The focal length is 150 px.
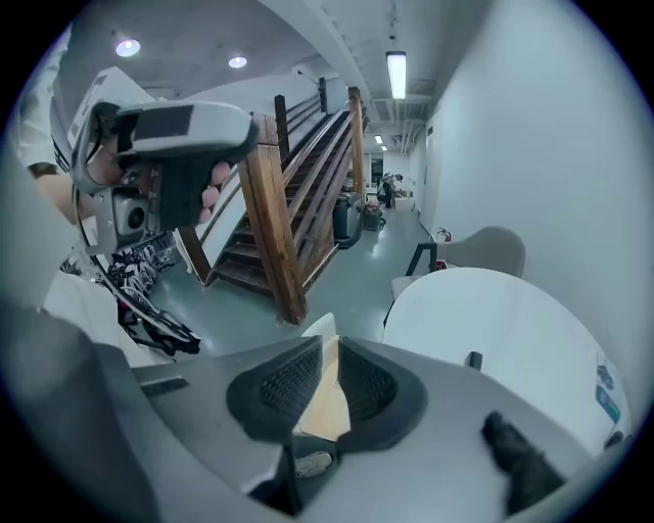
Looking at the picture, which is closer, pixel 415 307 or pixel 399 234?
pixel 415 307

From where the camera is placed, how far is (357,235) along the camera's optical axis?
7.728ft

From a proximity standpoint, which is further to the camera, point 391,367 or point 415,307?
point 415,307

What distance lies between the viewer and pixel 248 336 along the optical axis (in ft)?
3.443

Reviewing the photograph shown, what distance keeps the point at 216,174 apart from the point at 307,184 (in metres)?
1.076

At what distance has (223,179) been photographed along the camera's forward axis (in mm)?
99

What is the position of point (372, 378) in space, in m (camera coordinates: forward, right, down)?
(0.071, 0.023, 0.065)

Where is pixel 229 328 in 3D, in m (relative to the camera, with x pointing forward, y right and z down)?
(1.110, -0.865, 0.572)

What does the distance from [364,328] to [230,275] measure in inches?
58.87

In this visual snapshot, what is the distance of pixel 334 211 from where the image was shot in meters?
1.911

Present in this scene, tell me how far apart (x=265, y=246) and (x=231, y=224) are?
5.037 feet

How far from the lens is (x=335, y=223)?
1993 mm

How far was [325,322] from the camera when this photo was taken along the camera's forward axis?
1.091 feet

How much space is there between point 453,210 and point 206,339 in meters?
2.683

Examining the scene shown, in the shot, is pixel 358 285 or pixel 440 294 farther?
pixel 358 285

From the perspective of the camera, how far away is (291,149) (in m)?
2.651

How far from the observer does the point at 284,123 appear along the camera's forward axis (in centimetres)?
221.6

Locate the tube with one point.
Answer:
(475, 361)
